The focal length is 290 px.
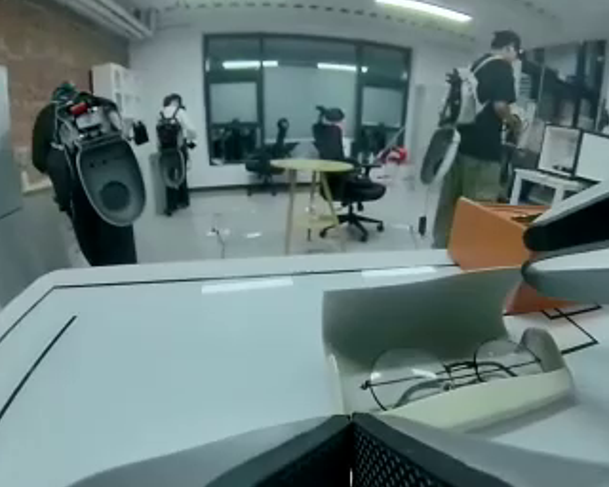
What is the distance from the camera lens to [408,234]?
8.681ft

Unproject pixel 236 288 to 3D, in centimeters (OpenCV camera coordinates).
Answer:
(-7.1, 4.6, 29.5)

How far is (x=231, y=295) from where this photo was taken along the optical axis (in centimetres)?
28.1

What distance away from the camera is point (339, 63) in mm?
4338

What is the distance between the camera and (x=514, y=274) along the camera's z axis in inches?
7.01

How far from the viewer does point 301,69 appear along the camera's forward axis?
171.47 inches

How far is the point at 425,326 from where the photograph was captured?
18.9 cm

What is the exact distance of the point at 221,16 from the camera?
383.3 centimetres

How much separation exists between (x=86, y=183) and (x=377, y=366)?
149.9cm

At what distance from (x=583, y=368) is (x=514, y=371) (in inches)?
3.06

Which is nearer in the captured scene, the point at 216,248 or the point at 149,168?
the point at 216,248

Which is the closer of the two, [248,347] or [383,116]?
[248,347]

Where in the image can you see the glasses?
[440, 375]

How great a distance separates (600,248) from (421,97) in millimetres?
5003

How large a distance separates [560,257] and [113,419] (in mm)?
294

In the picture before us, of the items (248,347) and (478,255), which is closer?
(248,347)

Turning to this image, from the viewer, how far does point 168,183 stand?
3.371 metres

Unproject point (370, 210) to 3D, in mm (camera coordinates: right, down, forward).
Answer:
(777, -408, 3363)
